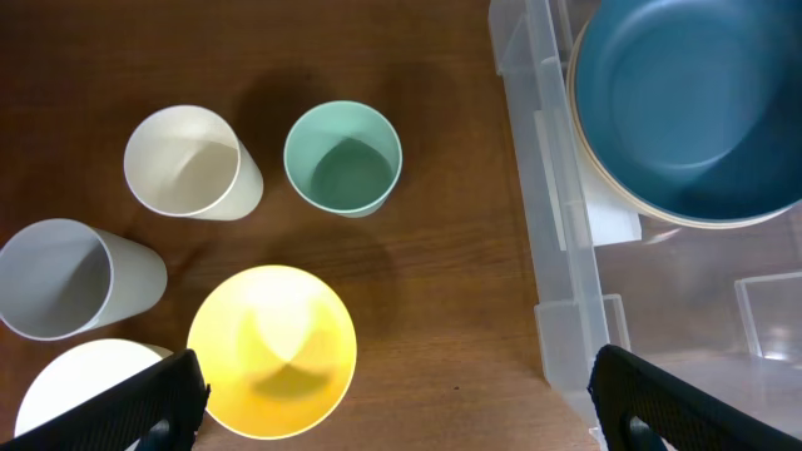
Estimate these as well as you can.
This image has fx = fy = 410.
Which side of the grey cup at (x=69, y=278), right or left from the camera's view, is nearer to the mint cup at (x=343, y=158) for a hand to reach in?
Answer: Right
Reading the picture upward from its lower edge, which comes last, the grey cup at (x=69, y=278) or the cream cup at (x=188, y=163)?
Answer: The cream cup
